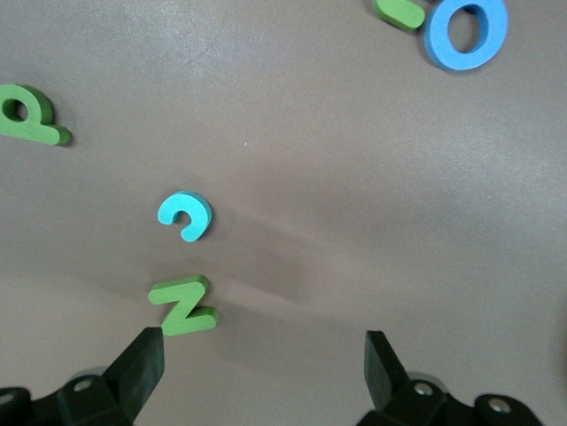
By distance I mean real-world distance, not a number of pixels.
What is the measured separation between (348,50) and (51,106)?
143 mm

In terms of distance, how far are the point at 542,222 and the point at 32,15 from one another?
0.264 m

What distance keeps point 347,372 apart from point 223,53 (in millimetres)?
186

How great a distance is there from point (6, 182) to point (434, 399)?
0.214 meters

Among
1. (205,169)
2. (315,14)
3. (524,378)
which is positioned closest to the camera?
(315,14)

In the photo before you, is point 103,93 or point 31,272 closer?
point 103,93

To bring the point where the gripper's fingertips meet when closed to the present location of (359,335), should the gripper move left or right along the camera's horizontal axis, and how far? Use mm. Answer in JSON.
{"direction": "right", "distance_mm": 52}

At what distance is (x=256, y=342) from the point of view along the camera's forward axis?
19.9 cm

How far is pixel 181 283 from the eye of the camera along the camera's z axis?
0.183m

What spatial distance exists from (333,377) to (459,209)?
0.121 meters

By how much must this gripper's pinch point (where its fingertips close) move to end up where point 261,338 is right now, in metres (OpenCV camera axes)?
(-0.004, 0.008, 0.034)

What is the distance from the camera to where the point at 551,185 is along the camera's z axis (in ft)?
0.558

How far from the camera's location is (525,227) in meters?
0.177

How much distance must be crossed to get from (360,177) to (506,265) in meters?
0.094

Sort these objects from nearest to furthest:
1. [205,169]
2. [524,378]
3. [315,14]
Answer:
1. [315,14]
2. [205,169]
3. [524,378]

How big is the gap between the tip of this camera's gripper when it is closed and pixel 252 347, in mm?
40

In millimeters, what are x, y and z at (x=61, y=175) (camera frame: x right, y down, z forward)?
(-114, -21, 174)

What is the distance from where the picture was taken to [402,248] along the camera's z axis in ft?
0.594

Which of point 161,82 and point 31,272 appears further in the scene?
point 31,272

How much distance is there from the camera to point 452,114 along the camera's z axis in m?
0.161

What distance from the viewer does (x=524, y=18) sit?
14.9cm

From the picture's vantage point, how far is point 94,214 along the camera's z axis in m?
0.179

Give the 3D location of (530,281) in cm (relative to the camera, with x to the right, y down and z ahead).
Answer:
(13.3, 3.5, 18.5)

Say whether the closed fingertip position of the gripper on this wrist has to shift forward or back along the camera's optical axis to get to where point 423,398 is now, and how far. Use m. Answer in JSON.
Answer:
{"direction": "back", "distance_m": 0.065}

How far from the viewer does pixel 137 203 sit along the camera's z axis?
0.581 ft

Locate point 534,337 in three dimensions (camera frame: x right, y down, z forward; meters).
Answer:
(0.142, 0.069, 0.195)

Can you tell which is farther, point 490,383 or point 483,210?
point 490,383
